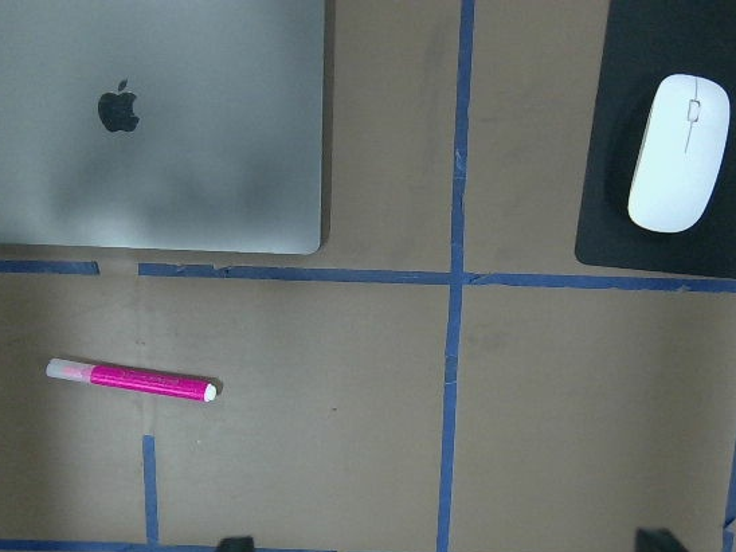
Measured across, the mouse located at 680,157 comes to 6 cm.
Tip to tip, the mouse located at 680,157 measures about 11 cm.
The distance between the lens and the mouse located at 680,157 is 45 cm.
